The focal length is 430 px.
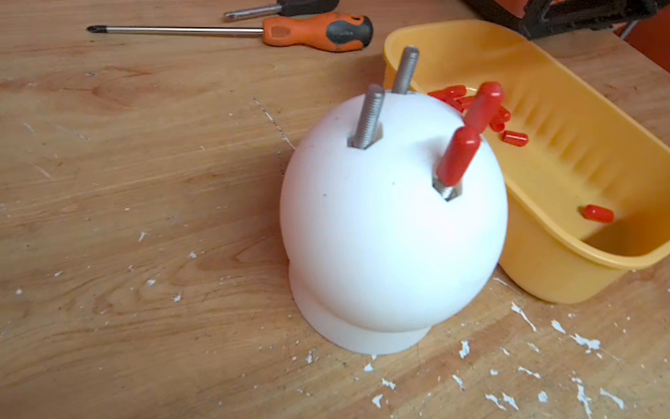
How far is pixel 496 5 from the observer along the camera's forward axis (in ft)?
1.805

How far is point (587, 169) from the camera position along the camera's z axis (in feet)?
1.239

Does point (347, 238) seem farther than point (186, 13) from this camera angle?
No

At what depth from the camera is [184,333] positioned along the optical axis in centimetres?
23.5

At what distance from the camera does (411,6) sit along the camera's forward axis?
0.555 meters

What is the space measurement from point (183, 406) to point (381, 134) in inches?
6.04

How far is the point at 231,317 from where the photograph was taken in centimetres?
24.6

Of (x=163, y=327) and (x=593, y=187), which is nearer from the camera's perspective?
(x=163, y=327)

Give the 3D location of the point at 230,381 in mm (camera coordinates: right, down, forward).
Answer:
(-53, 82, 224)

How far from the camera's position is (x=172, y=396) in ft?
0.703

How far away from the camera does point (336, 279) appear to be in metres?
0.193

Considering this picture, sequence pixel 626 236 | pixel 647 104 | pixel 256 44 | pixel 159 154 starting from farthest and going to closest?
1. pixel 647 104
2. pixel 256 44
3. pixel 626 236
4. pixel 159 154

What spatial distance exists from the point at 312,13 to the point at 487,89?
34.2 centimetres

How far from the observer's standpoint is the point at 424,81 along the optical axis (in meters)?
0.417

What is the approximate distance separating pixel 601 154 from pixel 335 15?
27.1 cm

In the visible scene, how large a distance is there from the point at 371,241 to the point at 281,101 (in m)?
0.229

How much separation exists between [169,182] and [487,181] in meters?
0.209

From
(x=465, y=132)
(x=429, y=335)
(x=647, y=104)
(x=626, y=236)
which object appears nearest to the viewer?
(x=465, y=132)

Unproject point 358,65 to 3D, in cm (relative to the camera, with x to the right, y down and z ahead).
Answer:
(2.5, -13.7, 44.1)

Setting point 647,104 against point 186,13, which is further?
point 647,104

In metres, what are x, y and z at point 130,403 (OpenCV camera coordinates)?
(-0.097, 0.086, 0.210)

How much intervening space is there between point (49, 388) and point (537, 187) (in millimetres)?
361

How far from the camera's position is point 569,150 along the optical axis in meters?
0.389
